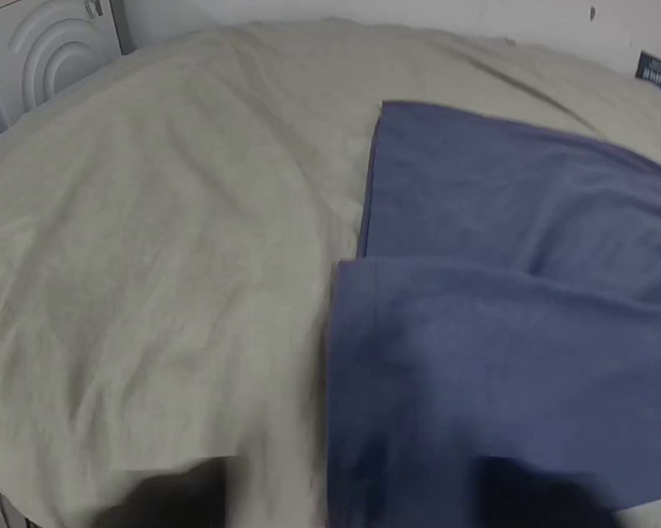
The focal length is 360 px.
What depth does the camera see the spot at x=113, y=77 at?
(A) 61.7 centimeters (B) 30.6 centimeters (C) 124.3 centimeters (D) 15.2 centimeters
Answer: (A)
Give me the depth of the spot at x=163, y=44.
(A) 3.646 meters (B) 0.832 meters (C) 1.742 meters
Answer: (B)
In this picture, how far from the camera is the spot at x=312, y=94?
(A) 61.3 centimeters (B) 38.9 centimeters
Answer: (B)
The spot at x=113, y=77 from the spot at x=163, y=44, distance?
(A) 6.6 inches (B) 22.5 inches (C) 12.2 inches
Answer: (C)
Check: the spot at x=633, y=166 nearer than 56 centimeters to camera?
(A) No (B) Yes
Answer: (B)
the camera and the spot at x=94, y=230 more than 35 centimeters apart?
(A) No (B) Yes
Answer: (A)
